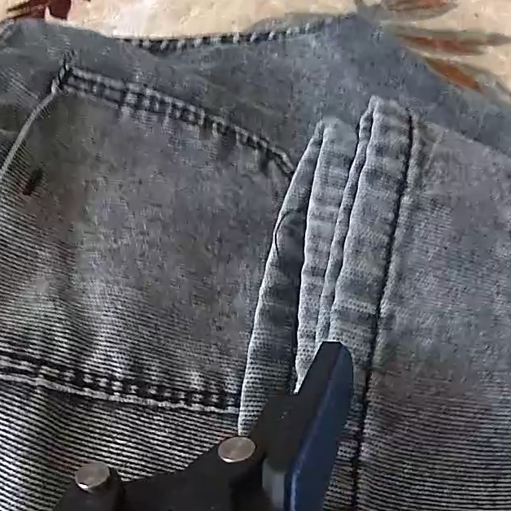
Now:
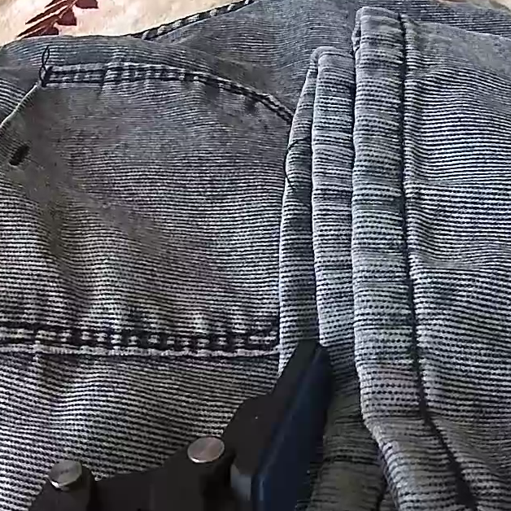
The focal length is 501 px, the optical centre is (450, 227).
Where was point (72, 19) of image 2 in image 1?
out of view
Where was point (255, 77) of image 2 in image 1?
[271, 128]
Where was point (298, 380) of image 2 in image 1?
on the gripper
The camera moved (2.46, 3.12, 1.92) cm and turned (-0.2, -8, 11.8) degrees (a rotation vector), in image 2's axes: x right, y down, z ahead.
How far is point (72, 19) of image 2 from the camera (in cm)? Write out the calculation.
Same point in image 1: out of view, so can't triangulate
Estimated depth ≈ 21.4 cm
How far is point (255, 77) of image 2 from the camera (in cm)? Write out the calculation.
Same point in image 1: (271, 128)
Lens distortion: too large to triangulate
Estimated depth ≈ 16.9 cm
